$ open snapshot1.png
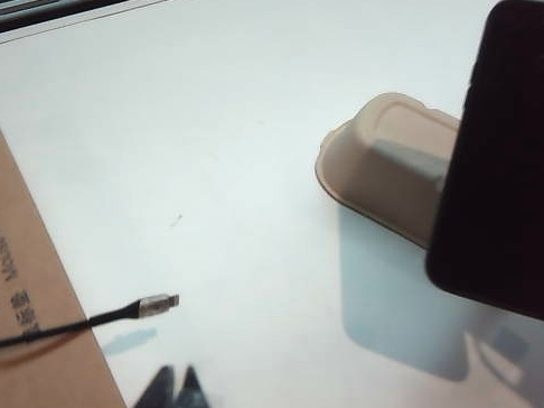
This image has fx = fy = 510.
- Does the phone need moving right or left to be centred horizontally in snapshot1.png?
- left
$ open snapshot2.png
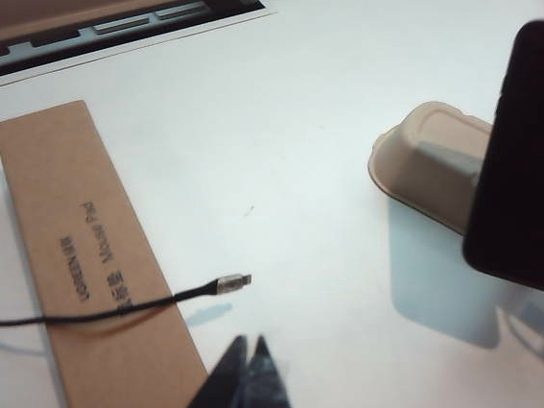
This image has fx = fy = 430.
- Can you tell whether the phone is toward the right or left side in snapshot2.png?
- right
